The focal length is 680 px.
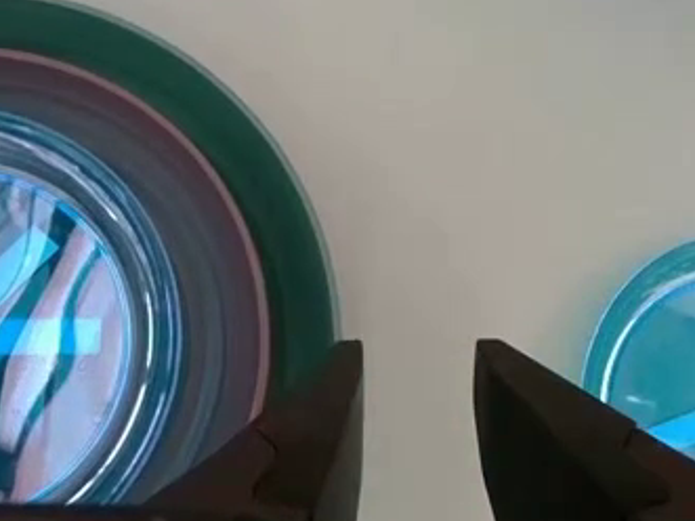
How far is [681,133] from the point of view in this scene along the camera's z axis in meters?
0.30

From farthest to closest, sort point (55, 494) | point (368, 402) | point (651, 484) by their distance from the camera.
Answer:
point (368, 402) → point (55, 494) → point (651, 484)

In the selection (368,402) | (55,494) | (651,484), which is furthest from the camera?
(368,402)

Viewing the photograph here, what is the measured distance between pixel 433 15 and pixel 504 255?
0.11m

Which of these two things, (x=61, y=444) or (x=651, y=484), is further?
(x=61, y=444)

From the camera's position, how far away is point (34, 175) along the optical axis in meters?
0.23

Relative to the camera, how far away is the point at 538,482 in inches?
3.06

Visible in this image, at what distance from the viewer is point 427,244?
0.28 meters

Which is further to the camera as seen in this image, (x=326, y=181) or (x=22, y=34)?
(x=326, y=181)

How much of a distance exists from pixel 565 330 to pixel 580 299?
0.050 feet

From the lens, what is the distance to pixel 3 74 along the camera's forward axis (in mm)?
225

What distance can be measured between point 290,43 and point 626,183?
0.16 metres

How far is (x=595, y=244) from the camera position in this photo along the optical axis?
0.29 metres

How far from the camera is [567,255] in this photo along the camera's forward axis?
0.938 ft

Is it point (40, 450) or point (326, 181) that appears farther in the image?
point (326, 181)

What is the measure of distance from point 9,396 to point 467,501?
16.9 centimetres

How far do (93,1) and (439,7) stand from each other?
5.76 inches

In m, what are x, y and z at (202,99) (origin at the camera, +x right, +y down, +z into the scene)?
(-0.052, -0.057, 0.241)

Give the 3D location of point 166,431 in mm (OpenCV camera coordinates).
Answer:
(-60, 57, 226)

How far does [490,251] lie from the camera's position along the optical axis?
0.922ft

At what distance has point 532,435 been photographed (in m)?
0.08

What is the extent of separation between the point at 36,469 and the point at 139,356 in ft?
0.16

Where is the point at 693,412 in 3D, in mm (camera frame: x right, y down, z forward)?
(144, 63, 281)
